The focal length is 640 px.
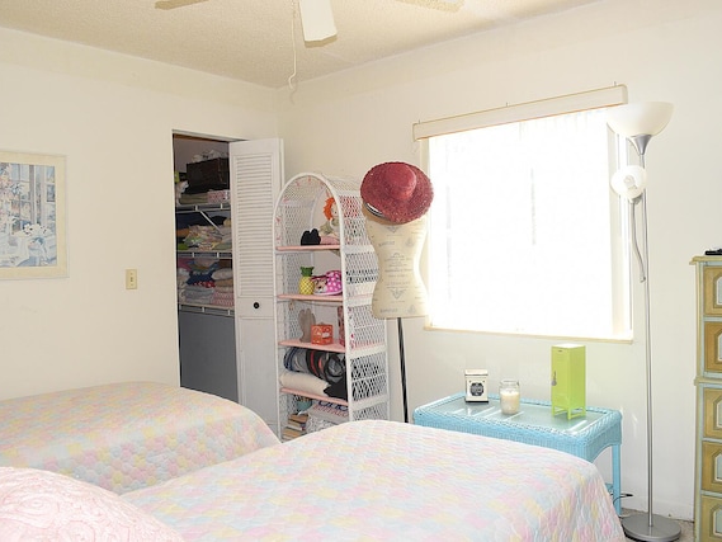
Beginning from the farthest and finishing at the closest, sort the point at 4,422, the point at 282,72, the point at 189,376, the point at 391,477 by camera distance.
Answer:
the point at 189,376, the point at 282,72, the point at 4,422, the point at 391,477

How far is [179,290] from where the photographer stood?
16.5 ft

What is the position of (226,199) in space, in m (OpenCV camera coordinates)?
(-0.94, -0.50, 4.47)

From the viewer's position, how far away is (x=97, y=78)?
3512 millimetres

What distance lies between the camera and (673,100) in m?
2.75

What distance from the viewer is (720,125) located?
8.67 feet

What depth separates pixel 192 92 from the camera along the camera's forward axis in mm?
3951

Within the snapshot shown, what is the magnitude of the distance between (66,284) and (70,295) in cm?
6

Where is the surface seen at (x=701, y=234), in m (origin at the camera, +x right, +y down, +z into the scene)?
(1.46, -0.16, 2.70)

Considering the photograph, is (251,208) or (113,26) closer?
(113,26)

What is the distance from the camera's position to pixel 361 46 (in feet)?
11.6

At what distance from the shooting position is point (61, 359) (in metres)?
3.35

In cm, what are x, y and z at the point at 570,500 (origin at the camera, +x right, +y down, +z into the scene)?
(53, 58, 160)

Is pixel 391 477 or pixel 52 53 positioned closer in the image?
pixel 391 477

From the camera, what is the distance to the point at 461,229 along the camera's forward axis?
352cm

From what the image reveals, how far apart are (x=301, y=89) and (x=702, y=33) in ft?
8.04

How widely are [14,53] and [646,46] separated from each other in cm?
302

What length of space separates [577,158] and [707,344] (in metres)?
1.13

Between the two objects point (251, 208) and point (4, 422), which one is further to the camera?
point (251, 208)

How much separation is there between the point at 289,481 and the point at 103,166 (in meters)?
2.52

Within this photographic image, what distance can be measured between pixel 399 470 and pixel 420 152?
2.30 m

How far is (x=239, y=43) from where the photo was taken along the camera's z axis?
345 cm

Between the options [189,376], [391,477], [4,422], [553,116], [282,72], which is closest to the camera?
[391,477]
